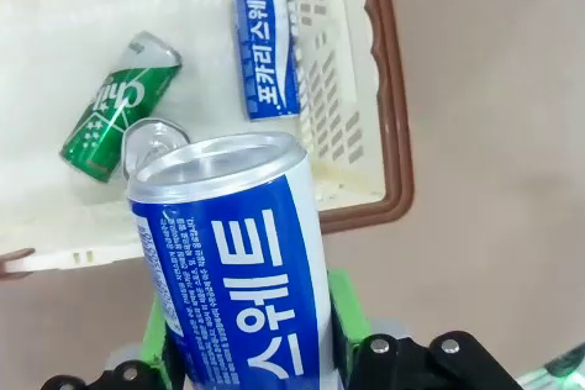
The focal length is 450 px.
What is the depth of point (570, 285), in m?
0.523
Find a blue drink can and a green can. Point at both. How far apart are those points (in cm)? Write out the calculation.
Blue drink can: pixel (235, 288), depth ≈ 11.4 cm
Green can: pixel (117, 106), depth ≈ 36.6 cm
Gap across the image ≈ 13.4 cm
Depth gap = 36.6 - 11.4 = 25.2 cm
Straight-line distance = √(gap across the image² + depth gap²) = √(13.4² + 25.2²) = 28.5 cm
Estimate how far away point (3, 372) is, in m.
0.430
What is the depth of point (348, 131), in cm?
31.2
